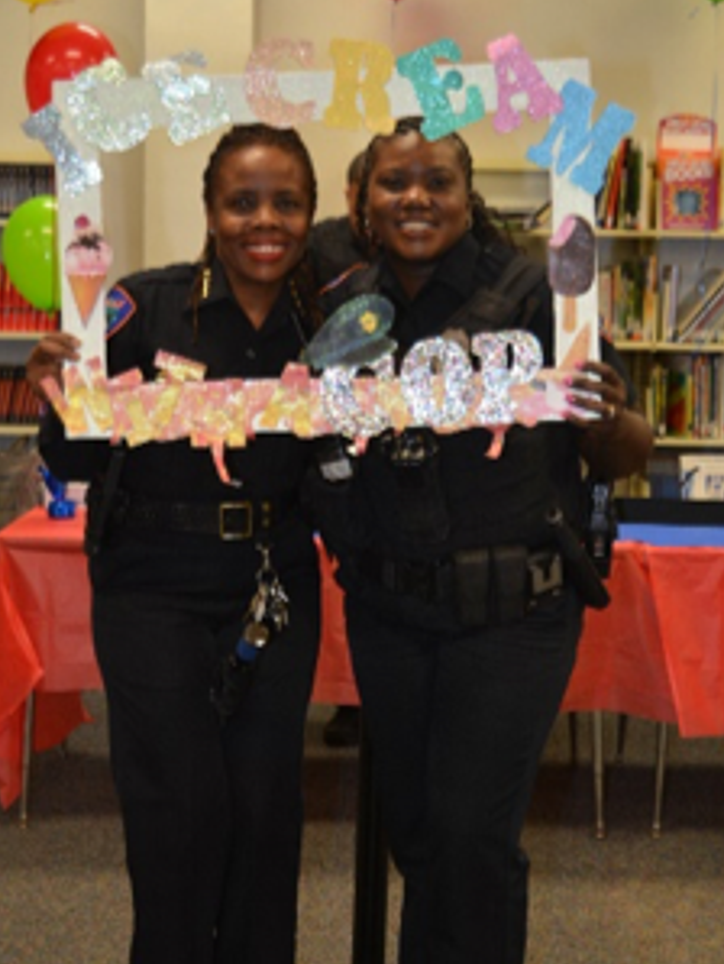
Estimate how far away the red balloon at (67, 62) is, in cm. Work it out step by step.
Opposite edges: (25, 99), (110, 40)
True size ~ 20.3 cm
Size in the image = sqrt((110 - 25)**2 + (99 - 40)**2) = 103 px
Focal length ~ 1540 px
Depth = focal length * true size / size in the image = 1540 * 20.3 / 103 = 303.5 cm
